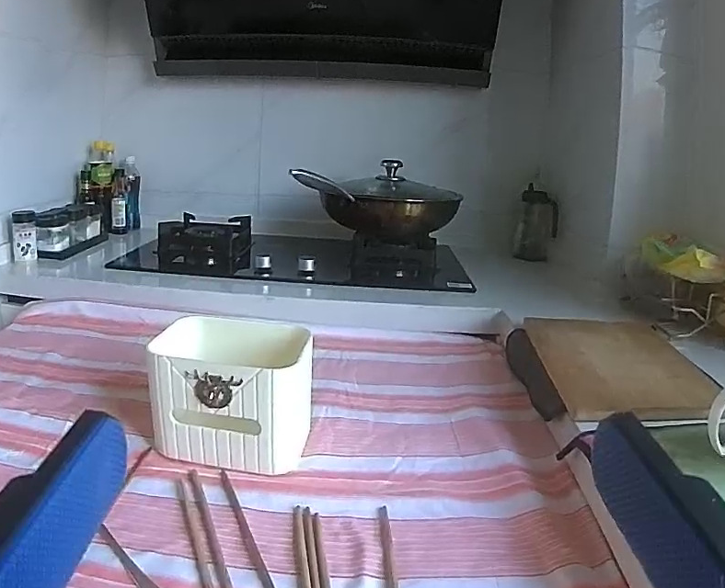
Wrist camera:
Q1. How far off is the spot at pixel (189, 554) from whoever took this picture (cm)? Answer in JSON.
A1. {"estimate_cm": 43.7}

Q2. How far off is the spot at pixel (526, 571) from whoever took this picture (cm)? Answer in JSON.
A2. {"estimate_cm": 43.4}

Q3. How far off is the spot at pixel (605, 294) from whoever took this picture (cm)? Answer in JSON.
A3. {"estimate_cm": 107.3}

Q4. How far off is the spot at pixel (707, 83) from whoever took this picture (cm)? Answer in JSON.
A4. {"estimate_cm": 91.3}

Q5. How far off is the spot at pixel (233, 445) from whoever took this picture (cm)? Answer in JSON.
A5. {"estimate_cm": 56.2}

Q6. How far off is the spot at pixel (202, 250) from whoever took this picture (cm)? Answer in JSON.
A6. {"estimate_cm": 124.9}

